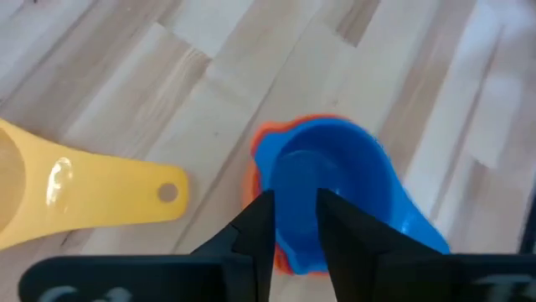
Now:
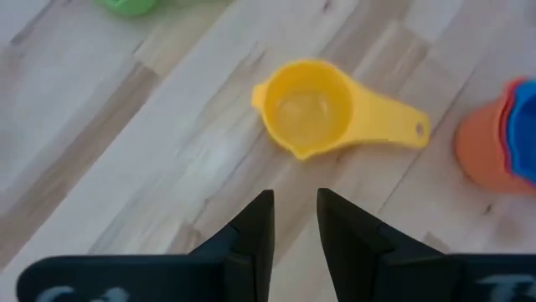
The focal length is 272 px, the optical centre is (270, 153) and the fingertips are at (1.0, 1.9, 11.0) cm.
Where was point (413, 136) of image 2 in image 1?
[154, 204]
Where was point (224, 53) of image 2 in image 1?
out of view
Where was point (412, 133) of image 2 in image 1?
[152, 200]
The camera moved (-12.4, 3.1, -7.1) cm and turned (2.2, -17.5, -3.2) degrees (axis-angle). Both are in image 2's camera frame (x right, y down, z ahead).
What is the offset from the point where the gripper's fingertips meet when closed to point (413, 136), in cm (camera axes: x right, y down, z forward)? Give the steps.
Match in image 1: (154, 204)
Lens distortion: small
Without the rotation = (154, 204) rotated by (-2.2, 17.5, 3.2) degrees = (240, 207)
Parallax in x = 240 - 413 = -173 px
Pixels from centre = 240 - 270 = -30 px
Depth = (focal length × move right - pixels from centre × move ahead) / parallax = (272 × (-12.4) - (-30) × (-7.1)) / (-173) = (-3372.8 - 213) / (-173) = -3585.8 / (-173) = 20.7 cm
Right of the camera = (x - centre x) × depth / focal length = (413 - 270) × 20.7 / 272 = 10.9 cm
Down from the camera = (y - centre y) × depth / focal length = (136 - 153) × 20.7 / 272 = -1.3 cm
From the fingertips = (right, down, depth) - fingertips = (10.9, -1.3, 20.7) - (1.0, 1.9, 11.0) = (9.9, -3.2, 9.7) cm
Between the fingers? no
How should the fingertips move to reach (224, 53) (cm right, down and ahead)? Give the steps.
Match in image 1: out of view, so can't triangulate
Depth by eye ≈ 24.8 cm
Right of the camera = (x - centre x) × depth / focal length = (224 - 270) × 24.8 / 272 = -4.2 cm
Down from the camera = (y - centre y) × depth / focal length = (53 - 153) × 24.8 / 272 = -9.1 cm
From the fingertips = (right, down, depth) - fingertips = (-4.2, -9.1, 24.8) - (1.0, 1.9, 11.0) = (-5.2, -11.0, 13.8) cm
Between the fingers? no
